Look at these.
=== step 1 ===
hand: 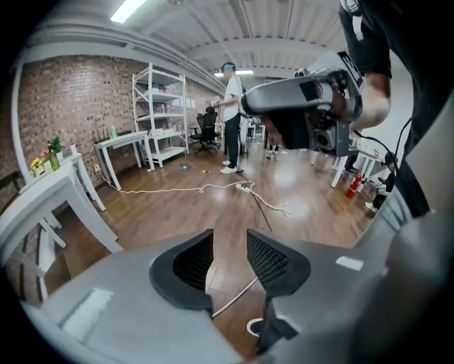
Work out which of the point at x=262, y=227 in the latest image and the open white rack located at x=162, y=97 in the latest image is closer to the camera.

The point at x=262, y=227 in the latest image

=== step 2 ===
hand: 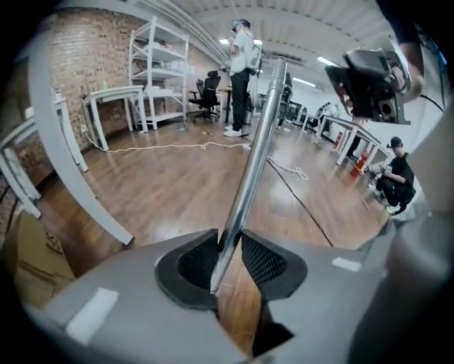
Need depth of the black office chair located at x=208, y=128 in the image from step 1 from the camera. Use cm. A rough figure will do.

232cm

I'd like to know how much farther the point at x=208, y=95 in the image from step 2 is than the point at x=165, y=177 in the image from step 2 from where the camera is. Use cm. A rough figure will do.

122cm

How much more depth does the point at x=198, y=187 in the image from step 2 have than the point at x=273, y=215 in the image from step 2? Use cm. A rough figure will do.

11cm

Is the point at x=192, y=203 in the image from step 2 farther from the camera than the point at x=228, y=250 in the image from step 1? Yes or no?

No

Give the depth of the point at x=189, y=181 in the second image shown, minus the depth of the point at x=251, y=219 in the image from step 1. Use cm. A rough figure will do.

-27cm

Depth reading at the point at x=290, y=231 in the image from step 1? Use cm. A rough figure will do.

82cm

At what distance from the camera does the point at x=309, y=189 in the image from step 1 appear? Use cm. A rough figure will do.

139cm

